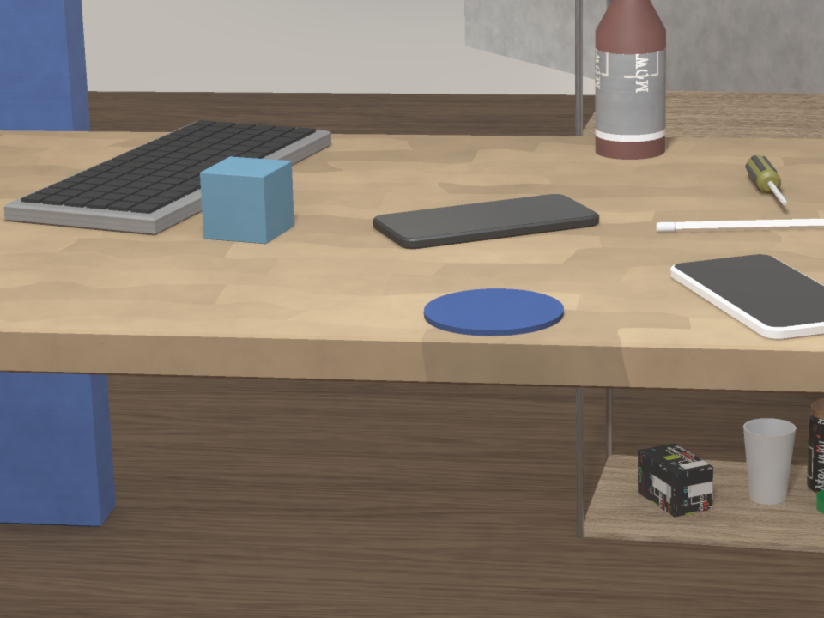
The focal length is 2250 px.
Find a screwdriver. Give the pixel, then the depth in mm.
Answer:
(765, 176), 1715 mm

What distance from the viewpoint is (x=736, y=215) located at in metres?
1.668

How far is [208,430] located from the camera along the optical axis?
380.6 centimetres

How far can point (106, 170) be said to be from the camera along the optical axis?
1778 mm

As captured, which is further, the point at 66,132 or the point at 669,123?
the point at 669,123

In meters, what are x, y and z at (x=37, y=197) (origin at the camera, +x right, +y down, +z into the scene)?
(-0.282, -0.084, 1.699)

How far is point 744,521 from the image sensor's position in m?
3.349

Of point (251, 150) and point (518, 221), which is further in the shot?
point (251, 150)

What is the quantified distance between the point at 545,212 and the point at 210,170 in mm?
247

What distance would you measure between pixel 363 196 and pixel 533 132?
4178 mm

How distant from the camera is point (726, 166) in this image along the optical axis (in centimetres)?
181.0

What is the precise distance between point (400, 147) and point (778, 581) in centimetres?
146.2

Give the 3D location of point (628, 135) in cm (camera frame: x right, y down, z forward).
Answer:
(17.7, -14.2, 183.5)

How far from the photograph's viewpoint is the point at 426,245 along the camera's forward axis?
1600 mm

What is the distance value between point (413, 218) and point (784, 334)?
0.360 metres

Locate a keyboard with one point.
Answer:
(159,178)

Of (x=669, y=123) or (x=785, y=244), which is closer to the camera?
(x=785, y=244)

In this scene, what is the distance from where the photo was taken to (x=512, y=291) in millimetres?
1482

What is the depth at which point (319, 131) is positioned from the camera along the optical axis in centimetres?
190.4
